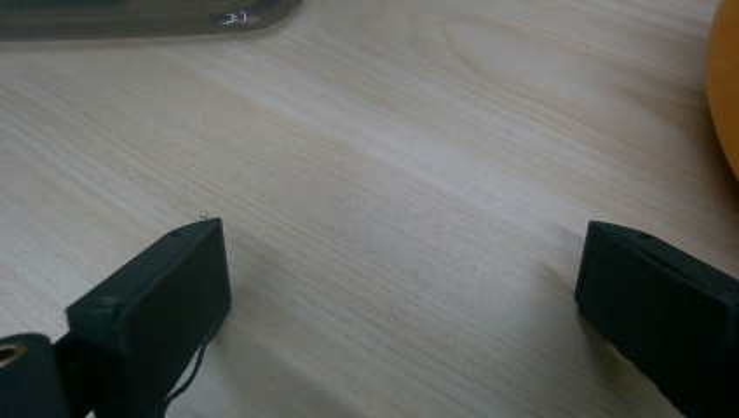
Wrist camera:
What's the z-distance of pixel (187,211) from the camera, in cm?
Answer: About 11.4 centimeters.
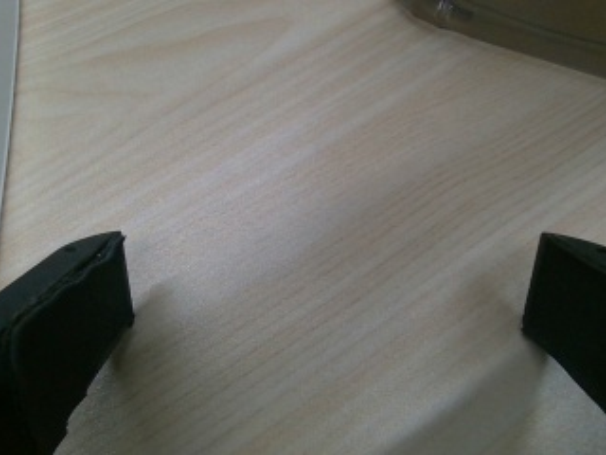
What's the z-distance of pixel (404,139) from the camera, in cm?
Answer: About 12.3 centimeters.
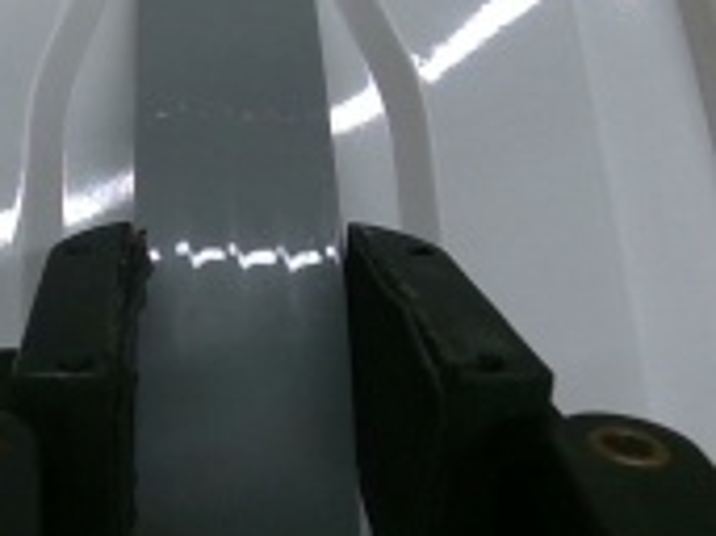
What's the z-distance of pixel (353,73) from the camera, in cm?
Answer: About 13.4 centimeters.
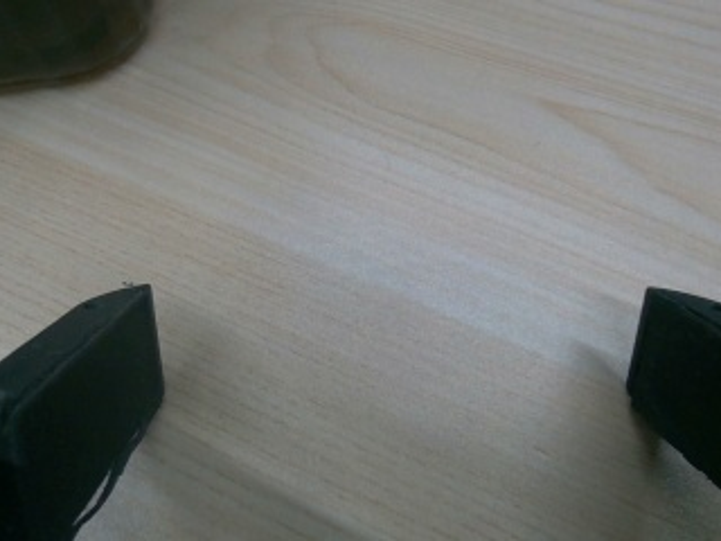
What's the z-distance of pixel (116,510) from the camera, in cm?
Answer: About 8.9 centimeters.
